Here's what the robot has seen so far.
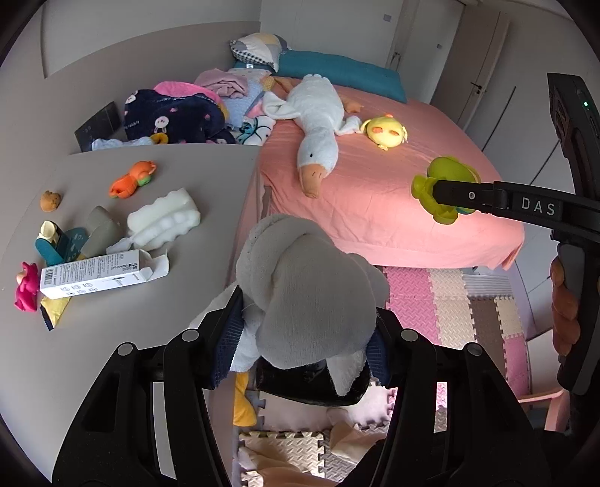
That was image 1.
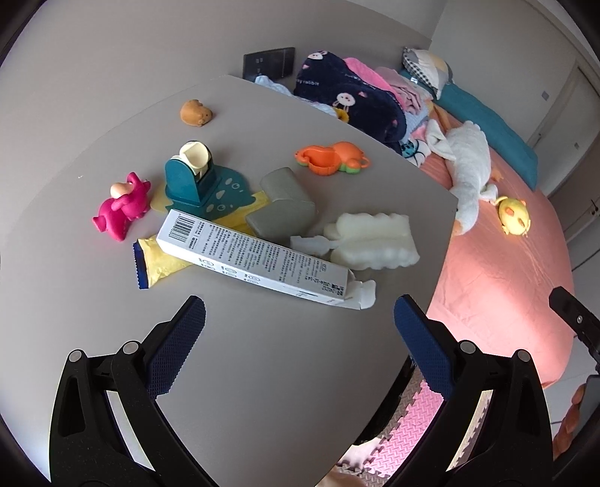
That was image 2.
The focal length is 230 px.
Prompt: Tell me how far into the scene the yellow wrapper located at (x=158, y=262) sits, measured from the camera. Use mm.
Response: ~157 mm.

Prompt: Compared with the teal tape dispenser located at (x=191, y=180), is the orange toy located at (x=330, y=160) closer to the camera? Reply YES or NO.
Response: NO.

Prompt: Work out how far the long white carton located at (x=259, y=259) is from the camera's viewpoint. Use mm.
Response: ~153 mm.

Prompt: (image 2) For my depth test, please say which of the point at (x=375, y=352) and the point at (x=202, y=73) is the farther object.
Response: The point at (x=202, y=73).

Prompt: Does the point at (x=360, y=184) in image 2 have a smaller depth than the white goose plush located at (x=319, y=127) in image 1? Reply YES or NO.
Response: YES.

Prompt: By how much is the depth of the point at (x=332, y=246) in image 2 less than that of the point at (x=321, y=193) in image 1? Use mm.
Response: 595 mm.

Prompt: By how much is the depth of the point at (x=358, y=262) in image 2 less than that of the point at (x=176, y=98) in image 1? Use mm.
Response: 287 mm.

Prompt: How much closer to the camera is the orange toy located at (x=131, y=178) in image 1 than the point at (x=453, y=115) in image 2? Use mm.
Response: 988 mm.

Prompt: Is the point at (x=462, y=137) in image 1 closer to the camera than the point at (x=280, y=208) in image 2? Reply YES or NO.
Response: NO.

